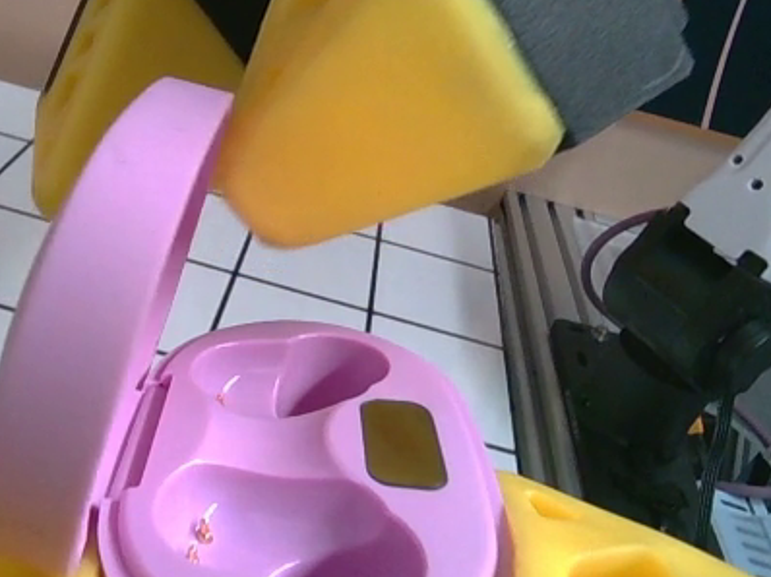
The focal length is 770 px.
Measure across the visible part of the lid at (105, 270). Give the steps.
True size ≈ 4.8 cm
Endpoints: (12, 553), (170, 77)
Size in pixels = √((170 − 12)² + (553 − 77)²) = 502 px
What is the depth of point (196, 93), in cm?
8.1
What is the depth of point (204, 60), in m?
0.16
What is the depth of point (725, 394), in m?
0.42
